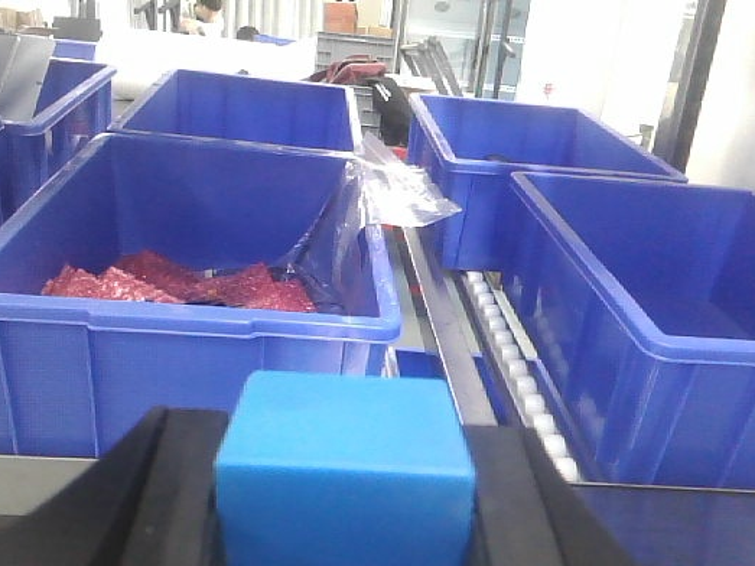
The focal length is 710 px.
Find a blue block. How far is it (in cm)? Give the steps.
Position in the image: (347, 472)
Edge pixels: (222, 523), (468, 529)
Size in the image = sqrt((468 - 222)^2 + (529 - 523)^2) = 246 px
Real size ≈ 3.2 cm
Depth = focal length * real size / size in the image = 710 * 3.2 / 246 = 9.2 cm
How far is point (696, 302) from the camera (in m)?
1.05
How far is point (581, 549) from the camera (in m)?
0.09
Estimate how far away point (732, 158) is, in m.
1.28
